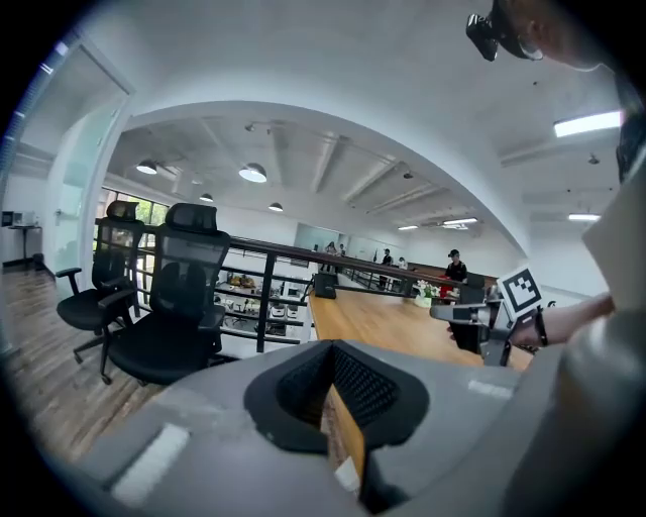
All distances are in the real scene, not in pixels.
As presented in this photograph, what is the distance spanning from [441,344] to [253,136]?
488.2 centimetres

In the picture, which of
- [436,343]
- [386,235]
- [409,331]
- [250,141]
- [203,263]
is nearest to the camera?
[436,343]

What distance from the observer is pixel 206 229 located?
2.529 ft

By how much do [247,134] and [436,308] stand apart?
15.583 feet

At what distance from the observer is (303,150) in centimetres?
368.2

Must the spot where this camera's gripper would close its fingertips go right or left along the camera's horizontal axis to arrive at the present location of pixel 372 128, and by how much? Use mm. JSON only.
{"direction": "right", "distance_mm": 404}

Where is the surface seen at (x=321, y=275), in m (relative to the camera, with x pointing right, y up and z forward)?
(-0.028, -0.086, 0.969)

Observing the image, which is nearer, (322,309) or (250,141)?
(322,309)

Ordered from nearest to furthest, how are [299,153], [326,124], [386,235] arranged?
[326,124], [299,153], [386,235]

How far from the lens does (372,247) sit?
22.354ft

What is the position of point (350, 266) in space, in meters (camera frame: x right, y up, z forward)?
(0.196, -0.034, 1.192)

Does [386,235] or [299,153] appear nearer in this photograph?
[299,153]

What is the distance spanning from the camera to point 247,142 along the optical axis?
3.237m

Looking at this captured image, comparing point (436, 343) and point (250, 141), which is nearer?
point (436, 343)

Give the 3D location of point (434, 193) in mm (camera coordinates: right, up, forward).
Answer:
(3146, 1989, 3662)

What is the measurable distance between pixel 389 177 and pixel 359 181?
43.23 inches

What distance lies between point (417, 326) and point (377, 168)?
14.557 ft

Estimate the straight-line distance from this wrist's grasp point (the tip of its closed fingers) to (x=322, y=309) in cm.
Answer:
58.5

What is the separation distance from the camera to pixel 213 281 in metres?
0.776

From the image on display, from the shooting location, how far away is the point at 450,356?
0.388 m

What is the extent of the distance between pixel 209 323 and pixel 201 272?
1.313 ft

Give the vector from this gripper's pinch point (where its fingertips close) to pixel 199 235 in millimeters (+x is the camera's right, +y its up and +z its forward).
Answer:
(-766, 210, 645)

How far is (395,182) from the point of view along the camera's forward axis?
407.6 centimetres

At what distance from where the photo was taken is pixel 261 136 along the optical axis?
302.0 cm

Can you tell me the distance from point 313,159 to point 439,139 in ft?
11.954

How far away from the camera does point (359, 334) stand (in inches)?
19.65

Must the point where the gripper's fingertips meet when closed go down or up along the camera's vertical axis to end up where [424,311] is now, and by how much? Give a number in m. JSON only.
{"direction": "down", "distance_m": 0.283}
